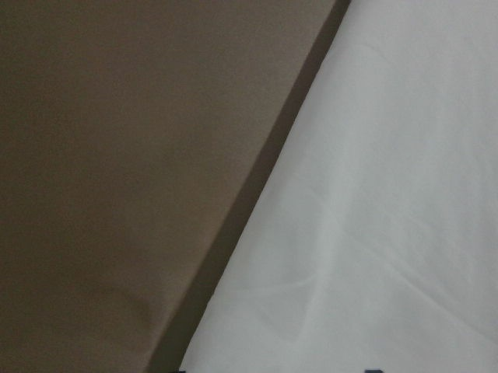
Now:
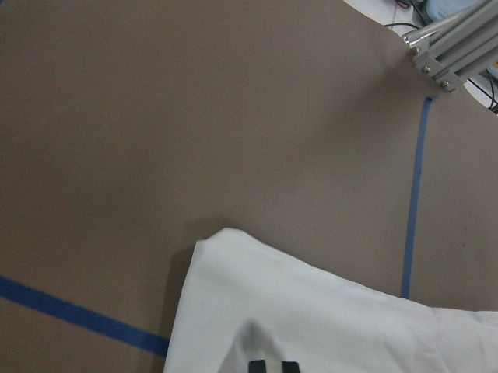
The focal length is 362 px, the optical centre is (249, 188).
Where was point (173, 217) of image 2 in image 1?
out of view
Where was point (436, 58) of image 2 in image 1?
out of view
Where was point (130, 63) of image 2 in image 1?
out of view
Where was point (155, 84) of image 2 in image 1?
out of view
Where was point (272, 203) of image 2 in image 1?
out of view
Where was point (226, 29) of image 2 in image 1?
out of view
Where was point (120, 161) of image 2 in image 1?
out of view
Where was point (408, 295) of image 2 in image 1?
out of view
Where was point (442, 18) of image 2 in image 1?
out of view
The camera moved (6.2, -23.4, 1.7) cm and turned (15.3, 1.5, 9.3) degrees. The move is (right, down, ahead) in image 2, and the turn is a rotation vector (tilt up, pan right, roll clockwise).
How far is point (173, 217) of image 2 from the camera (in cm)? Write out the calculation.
Same point in image 1: out of view, so can't triangulate
Estimated depth ≈ 26.2 cm
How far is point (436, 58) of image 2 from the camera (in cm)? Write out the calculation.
Same point in image 1: out of view, so can't triangulate
Estimated depth ≈ 42.5 cm
